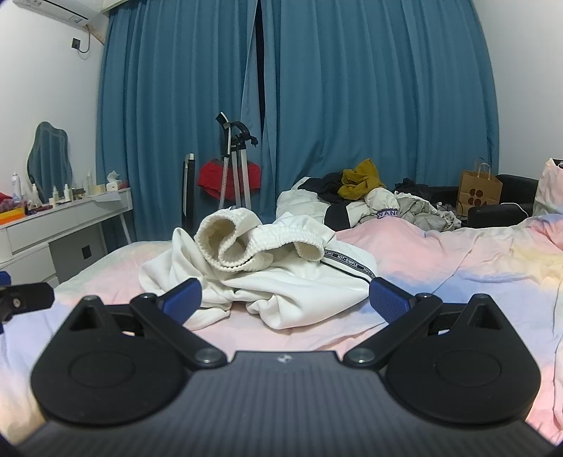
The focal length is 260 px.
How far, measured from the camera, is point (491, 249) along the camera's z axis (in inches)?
21.68

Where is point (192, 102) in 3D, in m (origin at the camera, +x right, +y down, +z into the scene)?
(-0.673, -0.831, 1.636)

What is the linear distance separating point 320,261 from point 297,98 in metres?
1.39

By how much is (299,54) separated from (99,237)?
2.11 m

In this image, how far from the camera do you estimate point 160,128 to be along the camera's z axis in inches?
66.86

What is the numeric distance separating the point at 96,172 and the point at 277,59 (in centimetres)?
169.7

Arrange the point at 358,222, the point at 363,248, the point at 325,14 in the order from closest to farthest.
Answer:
the point at 363,248
the point at 358,222
the point at 325,14

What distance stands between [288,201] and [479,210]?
1001 millimetres

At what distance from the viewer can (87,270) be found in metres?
0.56

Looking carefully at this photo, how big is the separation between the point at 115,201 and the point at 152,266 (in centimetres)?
146.8

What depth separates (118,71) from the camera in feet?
5.21

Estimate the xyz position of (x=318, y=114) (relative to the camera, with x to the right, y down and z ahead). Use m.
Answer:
(0.200, -0.689, 1.603)

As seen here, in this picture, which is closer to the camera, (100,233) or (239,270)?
(239,270)

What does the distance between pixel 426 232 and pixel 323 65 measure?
1365 millimetres

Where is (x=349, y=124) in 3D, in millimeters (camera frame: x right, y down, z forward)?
(408, -629, 1612)

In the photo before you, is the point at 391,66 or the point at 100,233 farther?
the point at 100,233

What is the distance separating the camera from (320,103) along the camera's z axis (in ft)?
5.20

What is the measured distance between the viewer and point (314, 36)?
1.46 m

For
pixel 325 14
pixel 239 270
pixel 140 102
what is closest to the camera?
pixel 239 270

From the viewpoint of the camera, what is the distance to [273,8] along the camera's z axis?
56.87 inches

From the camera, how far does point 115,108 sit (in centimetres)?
166.1

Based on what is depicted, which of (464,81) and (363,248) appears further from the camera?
(464,81)

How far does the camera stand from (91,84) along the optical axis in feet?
4.98
